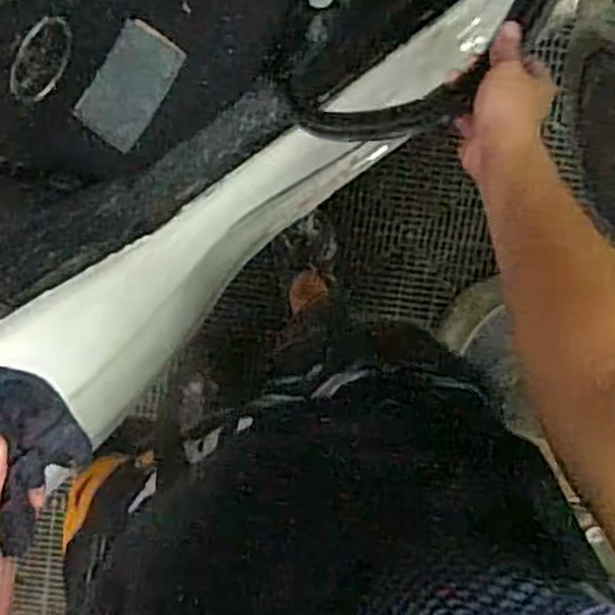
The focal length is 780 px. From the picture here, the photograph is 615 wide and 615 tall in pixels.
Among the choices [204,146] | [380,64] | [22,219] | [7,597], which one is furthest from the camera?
[380,64]

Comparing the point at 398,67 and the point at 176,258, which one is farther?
the point at 398,67

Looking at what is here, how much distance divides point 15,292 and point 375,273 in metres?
0.820

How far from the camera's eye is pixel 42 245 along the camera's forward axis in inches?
27.65

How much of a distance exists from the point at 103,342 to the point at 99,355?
1.4 centimetres

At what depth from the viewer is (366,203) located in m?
1.381

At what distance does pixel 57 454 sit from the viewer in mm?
435

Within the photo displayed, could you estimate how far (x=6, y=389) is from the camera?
414 mm

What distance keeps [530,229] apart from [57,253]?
1.382 feet

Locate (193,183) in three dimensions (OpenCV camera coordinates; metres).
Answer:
(-0.134, -0.146, 0.902)

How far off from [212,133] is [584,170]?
1.443 ft

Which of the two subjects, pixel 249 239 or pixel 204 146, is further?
pixel 249 239

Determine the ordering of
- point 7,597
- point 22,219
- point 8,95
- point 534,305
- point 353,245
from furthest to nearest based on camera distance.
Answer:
point 353,245 → point 8,95 → point 22,219 → point 534,305 → point 7,597

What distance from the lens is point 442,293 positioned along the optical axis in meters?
1.384

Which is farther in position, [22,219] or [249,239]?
[249,239]

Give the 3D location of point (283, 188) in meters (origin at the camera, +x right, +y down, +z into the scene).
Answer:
(-0.032, -0.154, 0.998)

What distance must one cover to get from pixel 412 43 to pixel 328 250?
16.79 inches

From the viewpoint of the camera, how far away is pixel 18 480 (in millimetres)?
418

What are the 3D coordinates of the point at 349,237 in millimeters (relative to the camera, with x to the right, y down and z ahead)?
(73, -124, 1368)

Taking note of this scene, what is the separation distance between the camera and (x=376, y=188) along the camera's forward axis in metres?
1.379

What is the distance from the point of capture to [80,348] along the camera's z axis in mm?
720

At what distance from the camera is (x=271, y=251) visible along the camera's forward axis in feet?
4.180

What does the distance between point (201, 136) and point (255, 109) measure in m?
0.080
